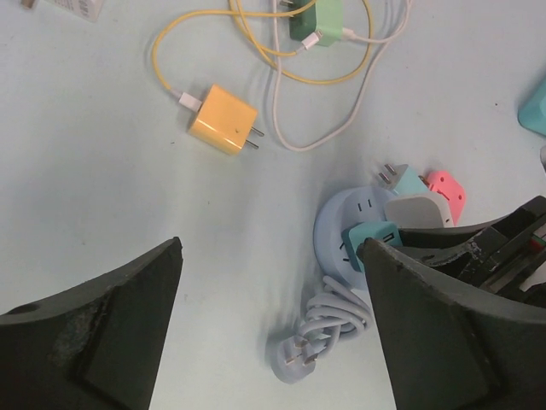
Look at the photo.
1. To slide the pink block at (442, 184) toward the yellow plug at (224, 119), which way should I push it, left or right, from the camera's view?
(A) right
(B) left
(B) left
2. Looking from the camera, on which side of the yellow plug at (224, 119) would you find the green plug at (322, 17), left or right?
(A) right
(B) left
(A) right
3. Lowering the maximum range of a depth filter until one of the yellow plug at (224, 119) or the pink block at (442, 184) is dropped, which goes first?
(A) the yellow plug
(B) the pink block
(B) the pink block
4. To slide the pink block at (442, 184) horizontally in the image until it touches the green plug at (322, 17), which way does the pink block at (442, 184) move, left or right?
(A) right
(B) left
(B) left
